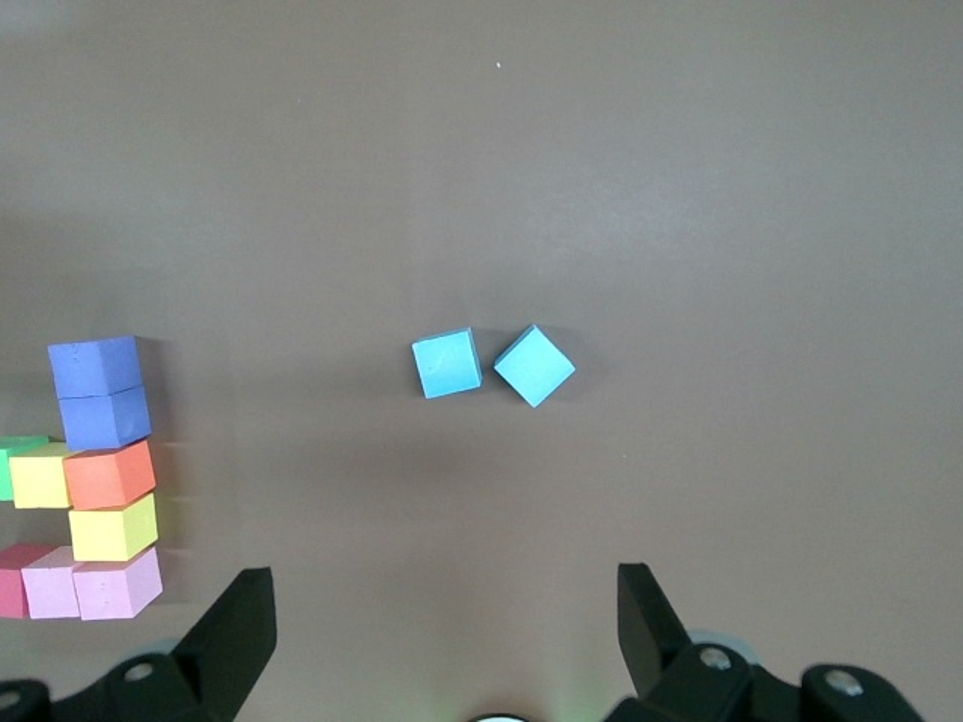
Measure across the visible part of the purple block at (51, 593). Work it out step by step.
Real size ≈ 7.1 cm
Edge pixels: (50, 554), (53, 618)
Apparent size = √((53 - 50)² + (618 - 554)²) = 64 px
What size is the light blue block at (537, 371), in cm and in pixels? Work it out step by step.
Real size ≈ 6.3 cm
Edge pixels: (513, 345), (554, 388)
Apparent size = √((554 - 513)² + (388 - 345)²) = 59 px
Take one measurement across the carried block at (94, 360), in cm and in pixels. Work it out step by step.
Real size ≈ 6.0 cm
Edge pixels: (92, 339), (98, 395)
Apparent size = √((98 - 92)² + (395 - 339)²) = 56 px
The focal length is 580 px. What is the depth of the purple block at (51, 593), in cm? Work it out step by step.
Depth = focal length × real size / apparent size = 580 × 7.1 / 64 = 64.3 cm
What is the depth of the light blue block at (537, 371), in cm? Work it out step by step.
Depth = focal length × real size / apparent size = 580 × 6.3 / 59 = 61.9 cm
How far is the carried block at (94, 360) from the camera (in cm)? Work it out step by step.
Depth = focal length × real size / apparent size = 580 × 6.0 / 56 = 62.1 cm
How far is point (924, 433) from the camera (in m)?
0.645
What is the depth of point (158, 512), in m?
0.716
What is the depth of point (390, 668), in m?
0.730
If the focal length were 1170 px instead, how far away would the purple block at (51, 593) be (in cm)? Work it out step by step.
Depth = focal length × real size / apparent size = 1170 × 7.1 / 64 = 129.8 cm
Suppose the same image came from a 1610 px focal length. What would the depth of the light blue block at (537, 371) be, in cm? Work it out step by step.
Depth = focal length × real size / apparent size = 1610 × 6.3 / 59 = 171.9 cm
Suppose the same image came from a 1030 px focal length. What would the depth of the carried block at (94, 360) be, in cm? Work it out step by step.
Depth = focal length × real size / apparent size = 1030 × 6.0 / 56 = 110.4 cm
